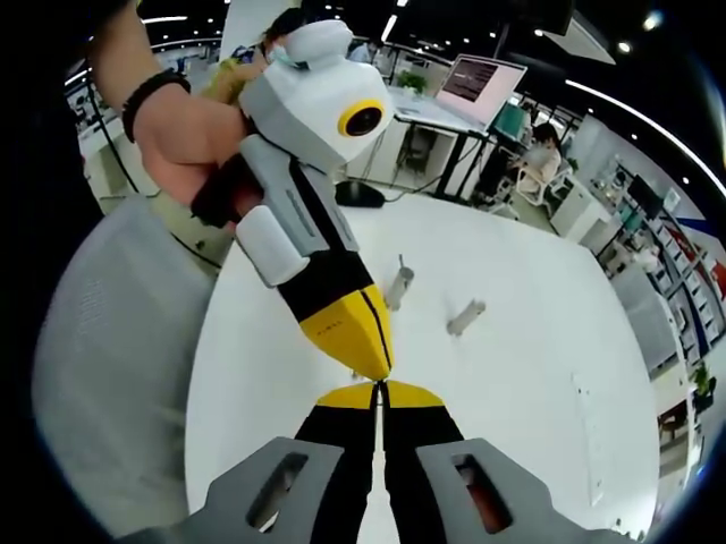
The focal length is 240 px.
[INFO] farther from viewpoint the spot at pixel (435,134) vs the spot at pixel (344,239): The spot at pixel (435,134)
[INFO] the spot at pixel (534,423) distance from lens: 236 millimetres
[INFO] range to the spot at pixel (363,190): 433 millimetres
